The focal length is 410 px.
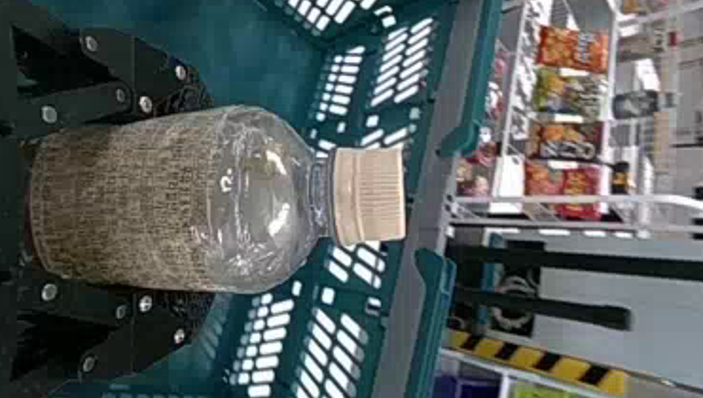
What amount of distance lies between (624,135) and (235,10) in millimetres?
1164

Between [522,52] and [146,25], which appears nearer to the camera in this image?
[146,25]

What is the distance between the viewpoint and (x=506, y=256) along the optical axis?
124.4cm

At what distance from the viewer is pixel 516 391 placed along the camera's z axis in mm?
1564

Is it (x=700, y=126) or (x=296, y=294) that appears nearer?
(x=296, y=294)

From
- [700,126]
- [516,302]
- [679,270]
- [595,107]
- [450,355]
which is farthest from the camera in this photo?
[700,126]

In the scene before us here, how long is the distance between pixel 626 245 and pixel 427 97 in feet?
5.806

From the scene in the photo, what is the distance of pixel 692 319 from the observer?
1.502 meters

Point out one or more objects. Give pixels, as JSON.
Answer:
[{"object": "bottle", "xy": [144, 198]}]

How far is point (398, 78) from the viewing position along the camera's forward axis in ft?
1.300

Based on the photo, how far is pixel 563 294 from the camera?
1864 millimetres

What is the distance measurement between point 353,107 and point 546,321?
1.819m

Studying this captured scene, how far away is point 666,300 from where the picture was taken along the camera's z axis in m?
1.578

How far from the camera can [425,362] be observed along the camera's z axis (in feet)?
0.900

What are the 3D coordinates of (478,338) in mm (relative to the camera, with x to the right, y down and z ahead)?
(647, 709, 2065)

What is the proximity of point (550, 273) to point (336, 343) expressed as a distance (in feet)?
6.246

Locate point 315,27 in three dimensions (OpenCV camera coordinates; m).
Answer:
(-0.042, -0.203, 0.489)

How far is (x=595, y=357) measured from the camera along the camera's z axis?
65.78 inches
